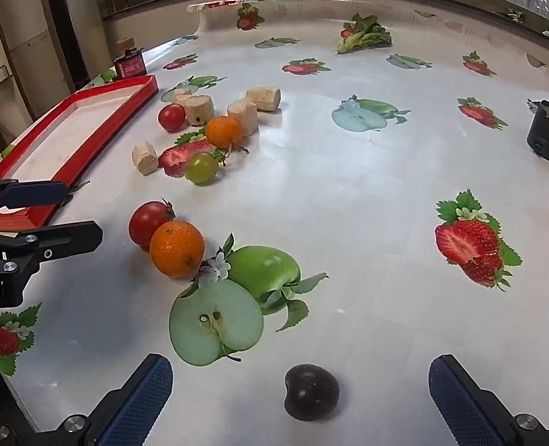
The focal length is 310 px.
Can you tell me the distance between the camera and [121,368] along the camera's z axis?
15.8 centimetres

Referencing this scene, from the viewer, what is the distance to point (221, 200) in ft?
0.812

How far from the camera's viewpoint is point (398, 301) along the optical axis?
173 mm

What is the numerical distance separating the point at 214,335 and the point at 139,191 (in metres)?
0.164

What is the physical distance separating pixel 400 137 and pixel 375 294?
18.9 centimetres

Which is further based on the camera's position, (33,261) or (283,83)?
(283,83)

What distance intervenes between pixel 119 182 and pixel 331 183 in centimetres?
20.6

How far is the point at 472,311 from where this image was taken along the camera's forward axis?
6.35 inches

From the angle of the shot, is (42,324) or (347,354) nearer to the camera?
(347,354)

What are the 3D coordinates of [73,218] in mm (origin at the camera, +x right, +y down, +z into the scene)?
(-197, -12, 259)

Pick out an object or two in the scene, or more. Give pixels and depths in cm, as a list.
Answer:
- dark plum [311,392]: 12.2 cm

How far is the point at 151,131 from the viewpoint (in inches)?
13.77

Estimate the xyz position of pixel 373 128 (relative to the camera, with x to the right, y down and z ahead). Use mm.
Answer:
(102, -103, 308)

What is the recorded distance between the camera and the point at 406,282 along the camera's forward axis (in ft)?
0.596

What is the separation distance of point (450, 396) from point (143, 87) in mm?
475

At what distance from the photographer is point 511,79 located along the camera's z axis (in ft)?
1.507

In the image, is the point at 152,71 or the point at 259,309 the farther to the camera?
the point at 152,71

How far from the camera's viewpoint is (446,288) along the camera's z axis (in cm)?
17.5
